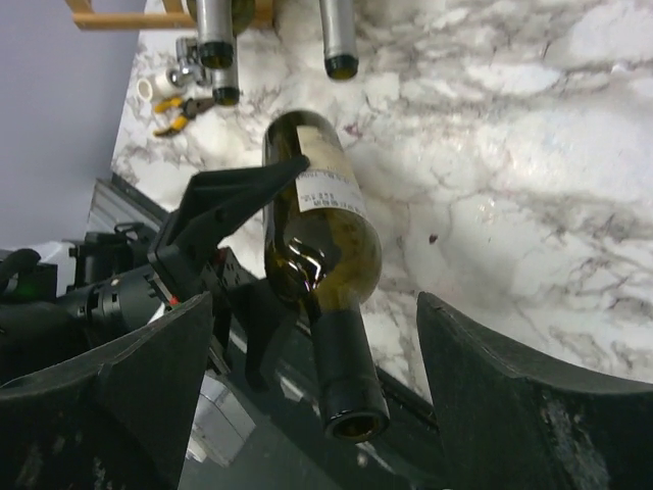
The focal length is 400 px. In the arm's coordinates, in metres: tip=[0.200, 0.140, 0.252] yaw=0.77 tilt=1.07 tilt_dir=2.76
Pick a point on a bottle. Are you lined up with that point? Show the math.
Bottle: at (322, 247)
Where the gripper would land if lowered vertically: (493, 282)
Error right in the picture ~ -0.043 m
Error up in the picture ~ 0.025 m
Picture right, in the arm's axes = (cos(yaw), sin(yaw)) = (cos(0.77), sin(0.77)) = (0.718, 0.696)
Picture up, in the arm's axes = (-sin(yaw), cos(yaw)) = (-0.696, 0.718)
Move = error right * picture right + error up * picture up = -0.043 * (0.718, 0.696) + 0.025 * (-0.696, 0.718) = (-0.048, -0.012) m
Target = tip + move = (0.200, 0.140) + (-0.048, -0.012) = (0.152, 0.128) m
Distance to move = sqrt((-0.048)**2 + (-0.012)**2) = 0.049 m
Lined up (within 0.02 m)? 0.049 >= 0.02, so no
